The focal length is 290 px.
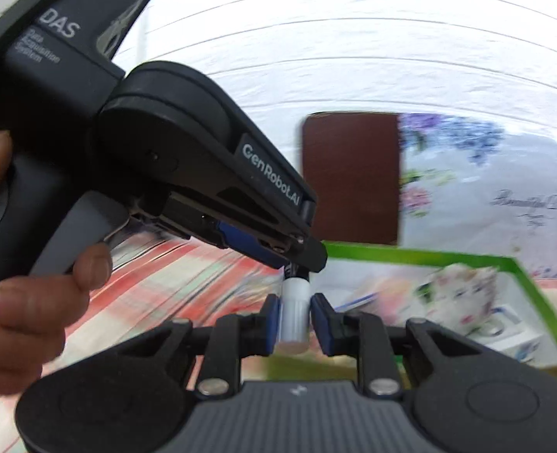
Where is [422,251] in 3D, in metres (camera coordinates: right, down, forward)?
(0.184, 0.031, 0.338)

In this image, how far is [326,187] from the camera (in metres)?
0.468

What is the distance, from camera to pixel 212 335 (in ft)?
0.262

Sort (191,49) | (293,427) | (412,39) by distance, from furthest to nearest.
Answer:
(191,49) → (412,39) → (293,427)

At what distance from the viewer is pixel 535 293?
0.222 meters

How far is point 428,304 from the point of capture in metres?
0.239

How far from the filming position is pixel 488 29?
0.297 m

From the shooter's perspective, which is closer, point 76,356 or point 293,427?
point 293,427

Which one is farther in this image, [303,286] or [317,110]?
[317,110]

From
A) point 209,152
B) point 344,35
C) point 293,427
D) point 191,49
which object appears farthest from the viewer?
point 191,49

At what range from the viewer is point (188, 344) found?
80mm

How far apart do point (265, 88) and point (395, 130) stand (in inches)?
9.29

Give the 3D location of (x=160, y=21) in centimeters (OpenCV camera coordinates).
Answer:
(-27.7, -46.7, 49.6)

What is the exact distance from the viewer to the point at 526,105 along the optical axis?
0.312 meters

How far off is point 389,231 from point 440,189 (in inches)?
4.24

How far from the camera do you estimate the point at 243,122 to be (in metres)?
0.080

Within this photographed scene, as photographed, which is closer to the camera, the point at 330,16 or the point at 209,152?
the point at 209,152

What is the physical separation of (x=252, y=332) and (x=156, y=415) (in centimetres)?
4.9

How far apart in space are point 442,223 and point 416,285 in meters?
0.143

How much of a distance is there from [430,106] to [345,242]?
270 millimetres

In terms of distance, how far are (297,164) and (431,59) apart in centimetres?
29.3

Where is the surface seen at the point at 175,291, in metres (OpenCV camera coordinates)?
(-0.154, 0.095, 0.404)

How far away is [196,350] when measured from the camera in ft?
0.269
